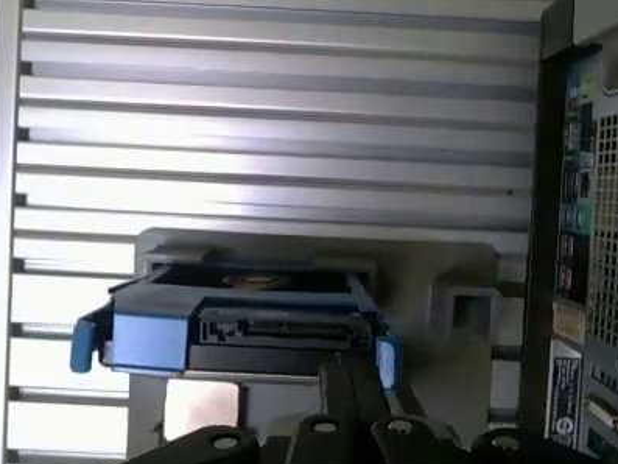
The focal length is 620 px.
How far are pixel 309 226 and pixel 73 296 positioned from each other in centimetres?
15.0

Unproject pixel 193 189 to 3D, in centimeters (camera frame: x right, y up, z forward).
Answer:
(-7.0, 2.6, 37.1)

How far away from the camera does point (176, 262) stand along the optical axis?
332mm

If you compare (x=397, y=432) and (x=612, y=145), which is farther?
(x=612, y=145)

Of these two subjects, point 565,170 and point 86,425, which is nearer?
point 565,170

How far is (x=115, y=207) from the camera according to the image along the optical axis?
37.2 centimetres

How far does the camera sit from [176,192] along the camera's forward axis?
0.372 m

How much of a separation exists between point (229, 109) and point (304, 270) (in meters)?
0.108

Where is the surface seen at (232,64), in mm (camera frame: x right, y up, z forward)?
(-46, 101, 366)

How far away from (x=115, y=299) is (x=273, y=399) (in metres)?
0.164

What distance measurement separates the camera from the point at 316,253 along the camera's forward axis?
0.374 m

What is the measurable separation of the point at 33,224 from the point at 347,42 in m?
0.220

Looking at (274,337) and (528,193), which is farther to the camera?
(528,193)

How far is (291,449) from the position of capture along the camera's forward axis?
0.357 ft

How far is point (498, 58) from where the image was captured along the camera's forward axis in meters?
0.367

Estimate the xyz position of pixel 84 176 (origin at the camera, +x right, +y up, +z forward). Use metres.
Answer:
(-0.136, 0.034, 0.370)

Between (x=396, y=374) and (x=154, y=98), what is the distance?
0.237 meters

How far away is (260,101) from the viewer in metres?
0.368

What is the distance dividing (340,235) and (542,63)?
0.155 meters

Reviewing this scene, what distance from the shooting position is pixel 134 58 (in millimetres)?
366

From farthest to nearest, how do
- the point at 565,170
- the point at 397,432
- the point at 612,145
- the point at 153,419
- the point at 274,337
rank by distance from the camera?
the point at 153,419
the point at 565,170
the point at 612,145
the point at 274,337
the point at 397,432

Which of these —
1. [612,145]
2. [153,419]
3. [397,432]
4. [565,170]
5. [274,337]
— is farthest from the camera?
[153,419]

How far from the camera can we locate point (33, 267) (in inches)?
14.77
